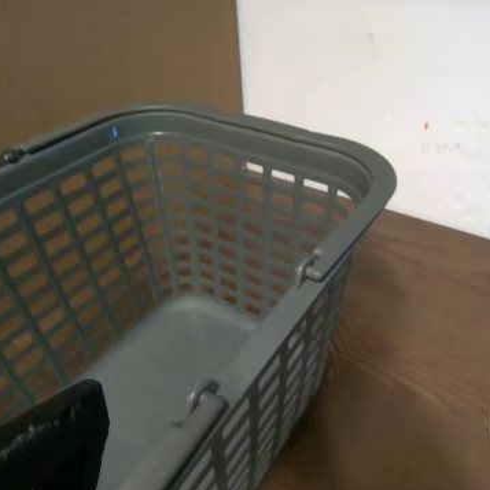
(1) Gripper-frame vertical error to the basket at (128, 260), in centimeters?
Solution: down: 15.6 cm
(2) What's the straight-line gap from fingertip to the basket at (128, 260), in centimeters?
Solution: 43.8 cm
